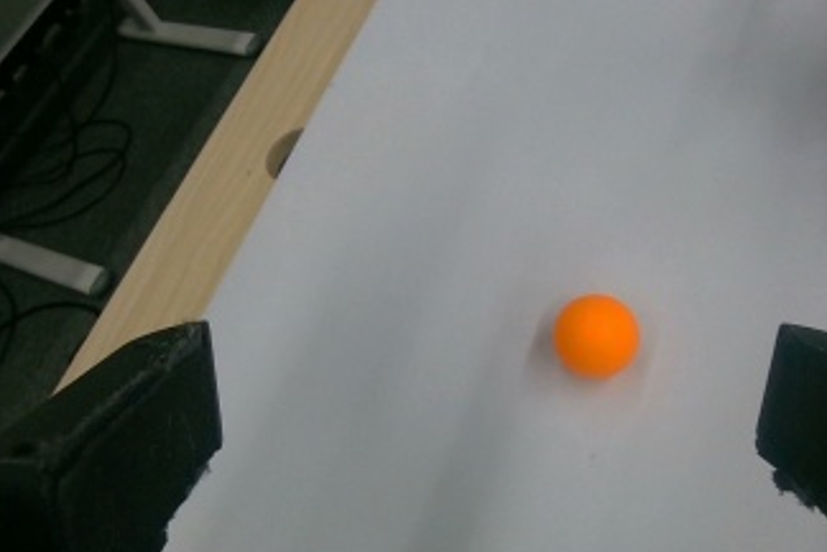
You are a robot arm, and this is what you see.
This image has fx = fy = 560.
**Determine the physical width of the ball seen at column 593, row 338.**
Roughly 0.042 meters.

